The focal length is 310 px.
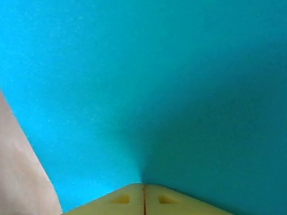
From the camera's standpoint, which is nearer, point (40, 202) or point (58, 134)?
point (58, 134)

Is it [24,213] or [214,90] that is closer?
[214,90]

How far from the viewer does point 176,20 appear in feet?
0.23

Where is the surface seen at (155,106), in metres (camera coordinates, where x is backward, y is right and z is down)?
(-0.082, 0.003, 0.000)

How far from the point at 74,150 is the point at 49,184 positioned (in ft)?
0.12

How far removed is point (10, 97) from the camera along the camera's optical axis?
0.12 m

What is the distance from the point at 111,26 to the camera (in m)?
0.08

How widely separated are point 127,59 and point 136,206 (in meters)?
0.04

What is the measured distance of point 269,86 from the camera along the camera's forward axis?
0.205ft

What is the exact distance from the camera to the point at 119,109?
0.296 feet

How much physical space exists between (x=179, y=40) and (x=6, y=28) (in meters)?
0.07

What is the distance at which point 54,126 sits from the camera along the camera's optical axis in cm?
11.1

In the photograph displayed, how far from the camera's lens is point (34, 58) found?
10.5 cm

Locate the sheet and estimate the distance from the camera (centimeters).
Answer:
(188,50), 7.0 centimeters

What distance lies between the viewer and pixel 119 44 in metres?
0.08

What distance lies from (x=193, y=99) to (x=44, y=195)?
0.322 feet

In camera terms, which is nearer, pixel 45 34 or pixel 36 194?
pixel 45 34

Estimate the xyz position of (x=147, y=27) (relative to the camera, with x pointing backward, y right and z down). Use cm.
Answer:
(-7.5, 0.1, -2.0)
